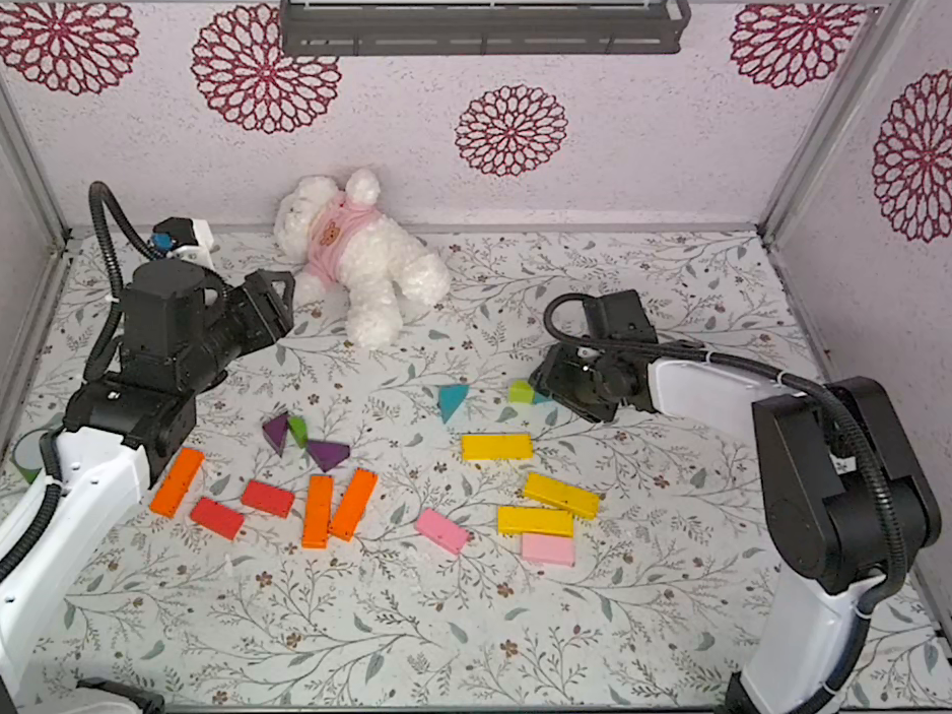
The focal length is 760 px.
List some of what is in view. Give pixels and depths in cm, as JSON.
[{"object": "left teal triangle block", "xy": [452, 395], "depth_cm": 103.1}, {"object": "lower yellow long block", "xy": [510, 519], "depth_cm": 91.8}, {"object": "white teddy bear pink shirt", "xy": [339, 238], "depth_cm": 111.2}, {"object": "right purple triangle block", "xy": [326, 454], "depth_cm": 97.2}, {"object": "magenta pink block", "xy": [434, 526], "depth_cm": 91.3}]
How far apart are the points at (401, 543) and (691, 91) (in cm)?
75.2
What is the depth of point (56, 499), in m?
0.501
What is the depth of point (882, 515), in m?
0.461
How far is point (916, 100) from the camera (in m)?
0.962
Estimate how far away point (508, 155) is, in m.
1.186
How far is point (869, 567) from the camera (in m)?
0.526
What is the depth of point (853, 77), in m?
1.037
